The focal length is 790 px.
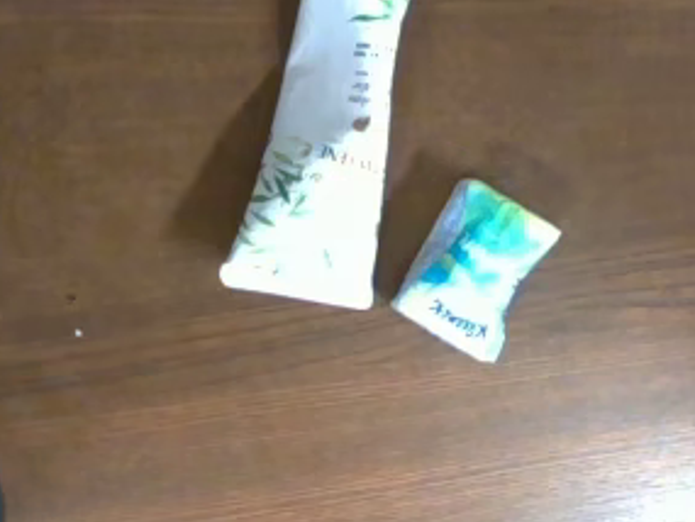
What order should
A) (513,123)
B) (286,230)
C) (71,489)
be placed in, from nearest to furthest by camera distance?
(286,230) → (71,489) → (513,123)

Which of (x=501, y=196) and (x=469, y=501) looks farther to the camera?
(x=469, y=501)

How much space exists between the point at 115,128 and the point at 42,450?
5.83 inches

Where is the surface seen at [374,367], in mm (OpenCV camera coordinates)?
(14, 51, 392)

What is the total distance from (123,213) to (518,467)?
0.230 meters

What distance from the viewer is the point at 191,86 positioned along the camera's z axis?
0.373m

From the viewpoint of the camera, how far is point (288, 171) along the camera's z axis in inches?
13.74

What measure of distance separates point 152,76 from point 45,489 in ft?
0.631

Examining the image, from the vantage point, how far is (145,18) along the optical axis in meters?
0.369

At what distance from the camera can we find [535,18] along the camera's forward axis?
39.8 centimetres

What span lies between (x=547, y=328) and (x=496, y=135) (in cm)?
10.2

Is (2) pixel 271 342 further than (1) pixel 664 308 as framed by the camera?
No

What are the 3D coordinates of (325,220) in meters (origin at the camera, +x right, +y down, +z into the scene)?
(-0.009, -0.018, 0.350)

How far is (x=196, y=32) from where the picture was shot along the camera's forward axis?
0.372m

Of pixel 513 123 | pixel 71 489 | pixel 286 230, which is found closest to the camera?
pixel 286 230

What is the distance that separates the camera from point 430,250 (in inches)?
14.68

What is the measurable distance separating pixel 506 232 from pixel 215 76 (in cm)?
15.5

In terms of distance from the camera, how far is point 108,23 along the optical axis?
1.202 feet

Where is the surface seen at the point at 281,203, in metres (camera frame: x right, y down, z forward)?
(-0.028, -0.025, 0.348)

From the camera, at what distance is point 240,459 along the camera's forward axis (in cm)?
38.3

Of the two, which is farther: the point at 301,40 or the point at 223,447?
the point at 223,447

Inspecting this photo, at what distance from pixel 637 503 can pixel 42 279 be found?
0.316m

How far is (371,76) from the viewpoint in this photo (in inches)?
13.42
